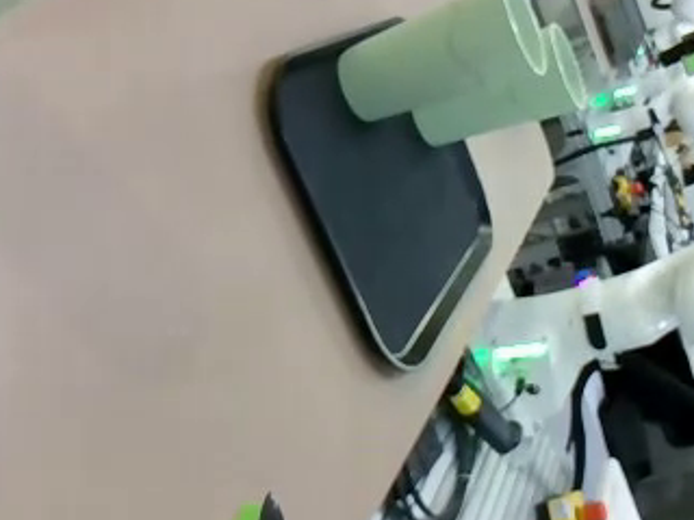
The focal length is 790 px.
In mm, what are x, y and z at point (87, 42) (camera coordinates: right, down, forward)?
(-145, -117, 410)

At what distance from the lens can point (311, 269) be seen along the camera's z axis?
0.55 metres

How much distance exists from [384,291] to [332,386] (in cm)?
11.7

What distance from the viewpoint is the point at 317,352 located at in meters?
0.53

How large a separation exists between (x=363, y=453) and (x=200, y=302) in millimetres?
175

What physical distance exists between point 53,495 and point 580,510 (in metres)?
1.00

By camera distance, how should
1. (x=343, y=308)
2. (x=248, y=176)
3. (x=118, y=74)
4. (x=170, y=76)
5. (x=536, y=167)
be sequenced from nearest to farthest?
(x=118, y=74)
(x=170, y=76)
(x=248, y=176)
(x=343, y=308)
(x=536, y=167)

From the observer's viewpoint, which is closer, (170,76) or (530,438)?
(170,76)

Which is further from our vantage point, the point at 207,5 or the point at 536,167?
the point at 536,167

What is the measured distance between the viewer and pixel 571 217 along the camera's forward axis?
9.148 feet

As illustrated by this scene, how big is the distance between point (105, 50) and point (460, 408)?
27.17 inches

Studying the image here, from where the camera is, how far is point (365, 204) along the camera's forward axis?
0.64 m

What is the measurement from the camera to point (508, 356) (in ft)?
3.67

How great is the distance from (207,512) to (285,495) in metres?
0.07

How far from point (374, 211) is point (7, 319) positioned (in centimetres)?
36.8

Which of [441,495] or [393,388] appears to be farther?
[441,495]

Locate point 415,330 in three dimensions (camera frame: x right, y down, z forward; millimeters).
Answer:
(56, 58, 652)

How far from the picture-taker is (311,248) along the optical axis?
0.56 m

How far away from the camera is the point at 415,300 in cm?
66.9

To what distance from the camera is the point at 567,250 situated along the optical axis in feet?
9.27

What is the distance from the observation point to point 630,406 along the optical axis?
2717mm

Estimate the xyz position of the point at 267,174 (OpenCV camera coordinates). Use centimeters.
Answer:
(-5.4, -5.7, 53.2)

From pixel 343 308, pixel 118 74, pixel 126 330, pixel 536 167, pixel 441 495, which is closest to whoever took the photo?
pixel 126 330
